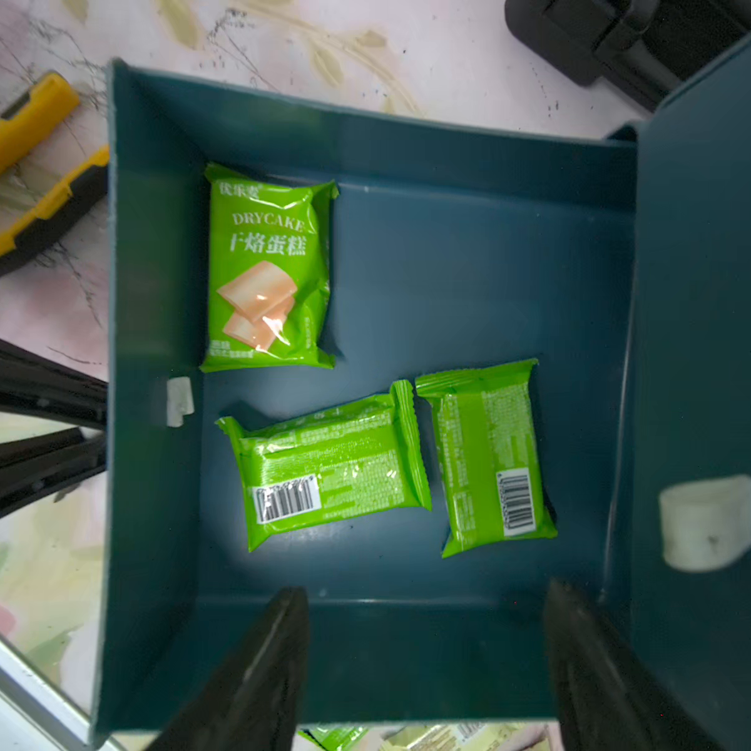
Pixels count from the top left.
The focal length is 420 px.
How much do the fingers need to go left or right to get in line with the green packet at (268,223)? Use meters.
Estimate: 0.062m left.
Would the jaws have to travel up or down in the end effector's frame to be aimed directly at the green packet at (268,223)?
It's up in the gripper's frame.
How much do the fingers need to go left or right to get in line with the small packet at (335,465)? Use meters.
Estimate: 0.037m left.
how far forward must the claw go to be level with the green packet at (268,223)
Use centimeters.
Estimated 10.8cm.
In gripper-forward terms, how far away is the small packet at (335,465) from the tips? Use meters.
Around 0.074m to go.
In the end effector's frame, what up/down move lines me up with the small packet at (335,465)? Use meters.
Shift 0.021m down.
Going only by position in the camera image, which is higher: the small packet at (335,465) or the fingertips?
The small packet at (335,465) is higher in the camera image.
